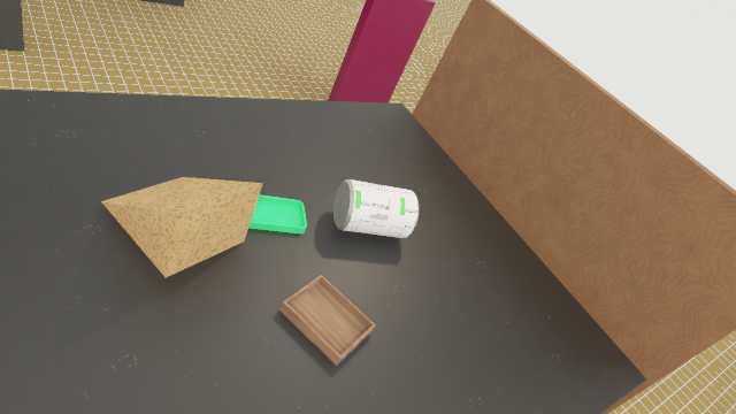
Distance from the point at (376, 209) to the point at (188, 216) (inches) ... 10.5 inches
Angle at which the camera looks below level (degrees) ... 37°
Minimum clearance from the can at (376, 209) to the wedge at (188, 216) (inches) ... 5.3 inches
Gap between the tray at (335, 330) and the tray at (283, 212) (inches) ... 3.3 inches
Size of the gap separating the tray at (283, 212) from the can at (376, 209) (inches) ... 1.8 inches
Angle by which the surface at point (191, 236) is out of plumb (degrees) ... 0°
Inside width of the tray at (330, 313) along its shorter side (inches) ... 2.5 inches
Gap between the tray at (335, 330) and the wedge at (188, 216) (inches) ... 4.1 inches
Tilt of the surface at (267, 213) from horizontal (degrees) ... 0°
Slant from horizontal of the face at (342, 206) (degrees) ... 90°
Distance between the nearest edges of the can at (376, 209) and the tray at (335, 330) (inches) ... 3.6 inches
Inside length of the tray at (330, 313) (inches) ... 3.4 inches
